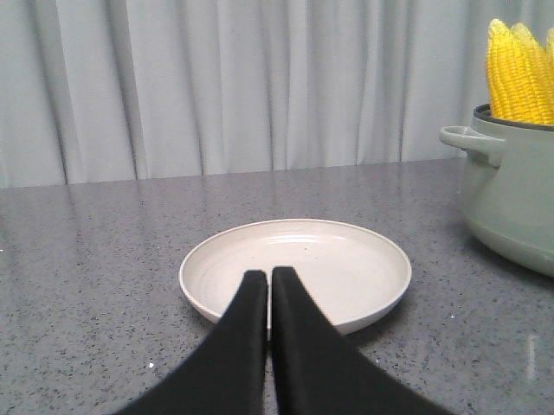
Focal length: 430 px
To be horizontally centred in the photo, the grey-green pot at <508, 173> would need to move left.
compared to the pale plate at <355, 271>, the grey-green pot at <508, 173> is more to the right in this shot.
